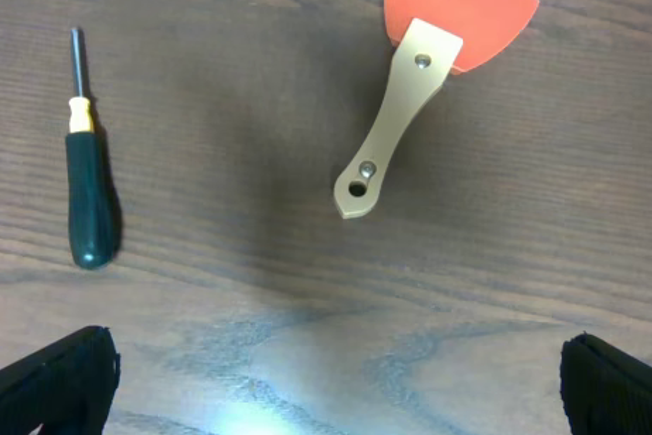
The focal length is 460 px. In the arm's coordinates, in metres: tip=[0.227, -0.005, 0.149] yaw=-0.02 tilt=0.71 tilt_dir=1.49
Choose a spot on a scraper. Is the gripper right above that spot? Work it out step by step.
Scraper: at (459, 14)
Spot straight below the gripper: (325, 328)
Gap right in the image ≈ 0.080 m
Gap up in the image ≈ 0.190 m
Image right, in the arm's axes = (cos(yaw), sin(yaw)) = (cos(-0.02), sin(-0.02)) = (1.000, -0.020)
Image up, in the arm's axes = (-sin(yaw), cos(yaw)) = (0.020, 1.000)
Move = gap right × image right + gap up × image up = 0.080 × (1.000, -0.020) + 0.190 × (0.020, 1.000) = (0.084, 0.188) m
Target = tip + move = (0.227, -0.005) + (0.084, 0.188) = (0.311, 0.183) m
Distance to move = √(0.084² + 0.188²) = 0.206 m
Lined up (within 0.02 m)? 0.206 ≥ 0.02, so no
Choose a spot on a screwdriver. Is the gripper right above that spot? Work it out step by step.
Screwdriver: at (92, 230)
Spot straight below the gripper: (325, 328)
Gap right in the image ≈ -0.124 m
Gap up in the image ≈ 0.050 m
Image right, in the arm's axes = (cos(yaw), sin(yaw)) = (cos(-0.02), sin(-0.02)) = (1.000, -0.020)
Image up, in the arm's axes = (-sin(yaw), cos(yaw)) = (0.020, 1.000)
Move = gap right × image right + gap up × image up = -0.124 × (1.000, -0.020) + 0.050 × (0.020, 1.000) = (-0.123, 0.052) m
Target = tip + move = (0.227, -0.005) + (-0.123, 0.052) = (0.104, 0.047) m
Distance to move = √((-0.123)² + 0.052²) = 0.134 m
Lined up (within 0.02 m)? 0.134 ≥ 0.02, so no
